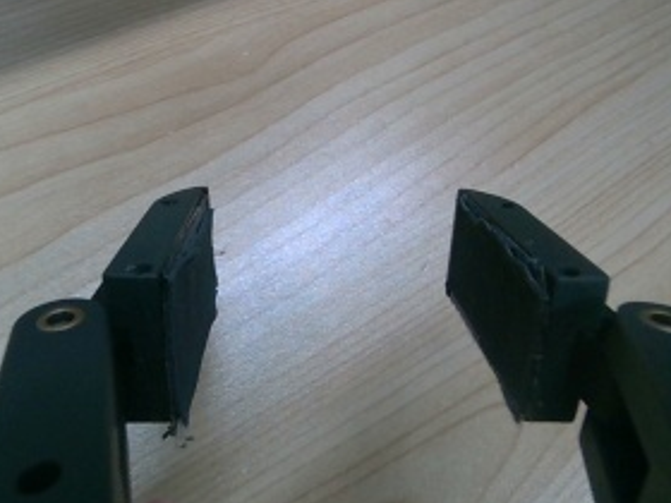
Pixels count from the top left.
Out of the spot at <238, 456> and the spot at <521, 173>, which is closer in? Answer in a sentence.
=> The spot at <238, 456> is closest.
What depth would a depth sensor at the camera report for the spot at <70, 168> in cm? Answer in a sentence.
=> I'd say 13.4 centimeters.
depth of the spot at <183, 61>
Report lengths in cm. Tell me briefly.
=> 15.6 centimeters from the camera.
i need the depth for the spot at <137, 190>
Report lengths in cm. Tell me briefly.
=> About 13.5 centimeters.
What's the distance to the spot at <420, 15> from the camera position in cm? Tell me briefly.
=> Approximately 18.8 centimeters.
